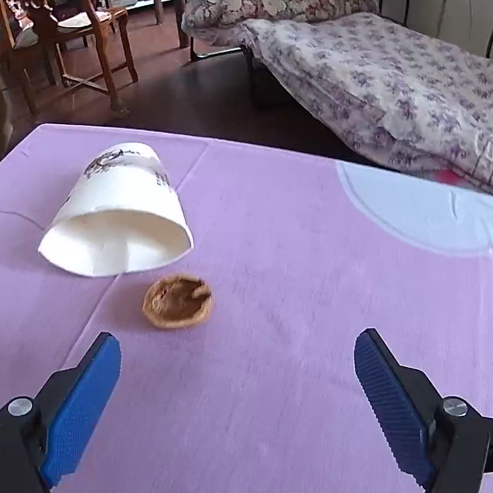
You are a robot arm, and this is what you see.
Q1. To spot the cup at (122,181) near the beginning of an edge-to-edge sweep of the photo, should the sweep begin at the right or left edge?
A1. left

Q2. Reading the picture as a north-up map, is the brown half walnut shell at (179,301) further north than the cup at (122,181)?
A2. no

